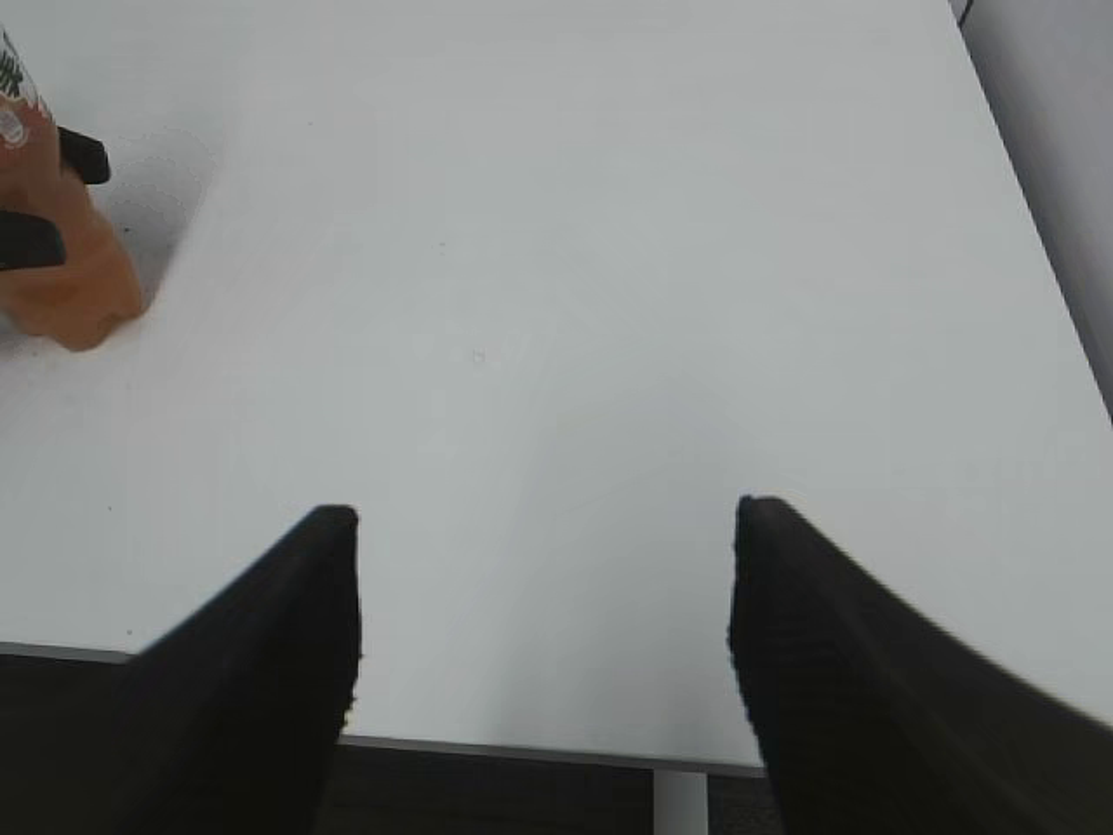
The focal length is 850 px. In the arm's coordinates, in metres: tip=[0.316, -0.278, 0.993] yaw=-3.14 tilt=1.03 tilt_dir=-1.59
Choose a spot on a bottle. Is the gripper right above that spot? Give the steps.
Bottle: at (72, 303)
Going straight down, the gripper lands at: (518, 818)
Offset right in the picture ~ -0.209 m
Offset up in the picture ~ 0.214 m
Picture right, in the arm's axes = (cos(yaw), sin(yaw)) = (cos(-3.14), sin(-3.14)) = (-1.000, -0.002)
Picture up, in the arm's axes = (-sin(yaw), cos(yaw)) = (0.002, -1.000)
Move = offset right * picture right + offset up * picture up = -0.209 * (-1.000, -0.002) + 0.214 * (0.002, -1.000) = (0.209, -0.214) m
Goal = tip + move = (0.316, -0.278) + (0.209, -0.214) = (0.525, -0.492) m
Length of the move = sqrt(0.209**2 + (-0.214)**2) = 0.299 m
Lined up (within 0.02 m)? 0.299 >= 0.02, so no
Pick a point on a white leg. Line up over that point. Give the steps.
White leg: at (679, 792)
Going straight down, the gripper lands at: (518, 818)
Offset right in the picture ~ 0.072 m
Offset up in the picture ~ 0.021 m
Picture right, in the arm's axes = (cos(yaw), sin(yaw)) = (cos(-3.14), sin(-3.14)) = (-1.000, -0.002)
Picture up, in the arm's axes = (-sin(yaw), cos(yaw)) = (0.002, -1.000)
Move = offset right * picture right + offset up * picture up = 0.072 * (-1.000, -0.002) + 0.021 * (0.002, -1.000) = (-0.072, -0.021) m
Goal = tip + move = (0.316, -0.278) + (-0.072, -0.021) = (0.244, -0.299) m
Length of the move = sqrt((-0.072)**2 + (-0.021)**2) = 0.075 m
Lined up before the move (within 0.02 m)? 0.075 >= 0.02, so no
